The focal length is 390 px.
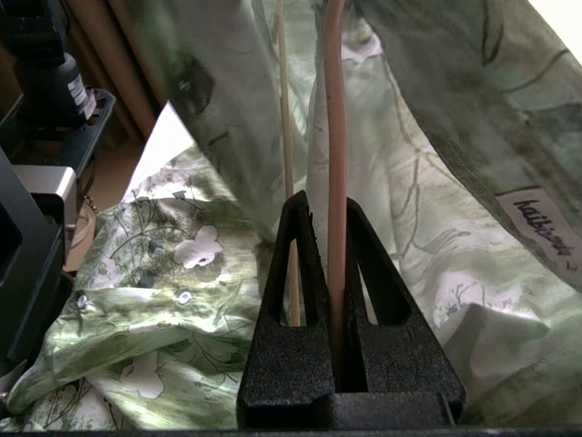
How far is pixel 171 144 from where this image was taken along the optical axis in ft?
1.754

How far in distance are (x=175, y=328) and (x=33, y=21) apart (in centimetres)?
47.4

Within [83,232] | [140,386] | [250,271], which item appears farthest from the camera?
[83,232]

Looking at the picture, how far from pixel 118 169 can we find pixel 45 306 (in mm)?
1219

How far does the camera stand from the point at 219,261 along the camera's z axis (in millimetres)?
392

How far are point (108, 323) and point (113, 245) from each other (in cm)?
8.9

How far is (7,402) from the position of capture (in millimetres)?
378

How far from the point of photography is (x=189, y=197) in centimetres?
41.5

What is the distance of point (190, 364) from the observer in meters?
0.315

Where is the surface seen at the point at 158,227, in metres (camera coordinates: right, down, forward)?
(-0.141, 0.010, 0.414)

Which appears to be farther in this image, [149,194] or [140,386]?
[149,194]

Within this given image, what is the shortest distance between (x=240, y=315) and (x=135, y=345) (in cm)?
9.1

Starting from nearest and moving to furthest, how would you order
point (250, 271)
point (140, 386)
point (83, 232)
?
point (140, 386), point (250, 271), point (83, 232)

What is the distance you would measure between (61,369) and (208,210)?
0.639 feet

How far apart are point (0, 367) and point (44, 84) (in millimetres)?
413

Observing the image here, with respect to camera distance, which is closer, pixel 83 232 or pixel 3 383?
pixel 3 383

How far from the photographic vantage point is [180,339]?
1.055 ft

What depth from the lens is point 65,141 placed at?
2.000 ft

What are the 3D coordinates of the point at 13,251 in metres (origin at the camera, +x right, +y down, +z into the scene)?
(-0.298, 0.035, 0.413)

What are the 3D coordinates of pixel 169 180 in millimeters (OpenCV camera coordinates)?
(-136, -42, 434)

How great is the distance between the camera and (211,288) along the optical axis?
36.5 centimetres

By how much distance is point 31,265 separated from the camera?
43.7 cm
